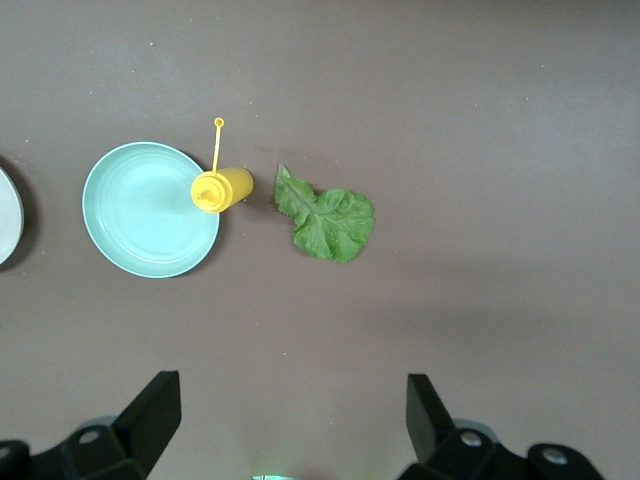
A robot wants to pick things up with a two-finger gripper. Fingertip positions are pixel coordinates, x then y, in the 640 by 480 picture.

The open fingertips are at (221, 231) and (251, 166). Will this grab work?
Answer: No

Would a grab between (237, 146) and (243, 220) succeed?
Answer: No

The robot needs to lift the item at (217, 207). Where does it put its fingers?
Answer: [[201, 165], [231, 216]]

